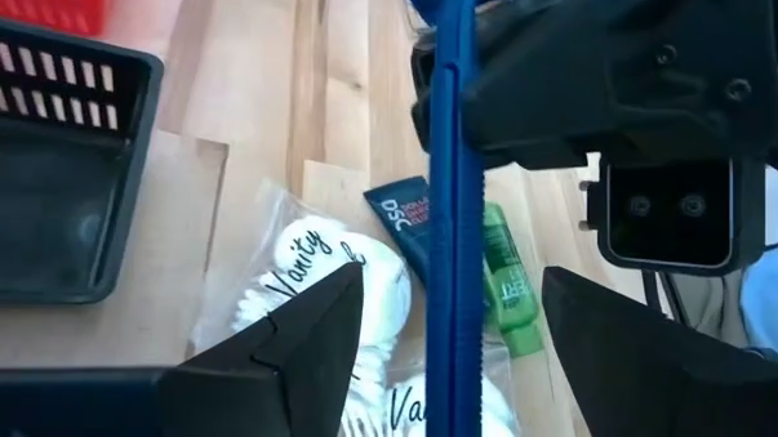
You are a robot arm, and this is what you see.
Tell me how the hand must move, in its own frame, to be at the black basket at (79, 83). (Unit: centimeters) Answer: Move the gripper 16.2 cm left, 4.5 cm up and 9.6 cm forward.
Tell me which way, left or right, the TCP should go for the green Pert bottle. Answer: Right for the green Pert bottle.
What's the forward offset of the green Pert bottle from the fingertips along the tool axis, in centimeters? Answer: 12.3 cm or so.
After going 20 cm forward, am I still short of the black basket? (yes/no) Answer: No.
